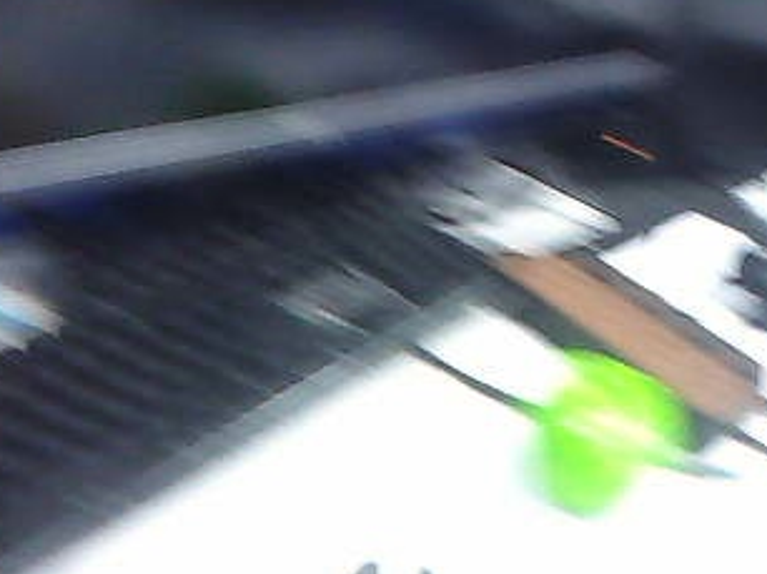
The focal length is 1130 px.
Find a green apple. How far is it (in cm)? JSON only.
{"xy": [610, 432], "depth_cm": 59.1}
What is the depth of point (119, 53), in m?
0.582
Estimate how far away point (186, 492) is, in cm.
58.2
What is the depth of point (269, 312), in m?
0.674
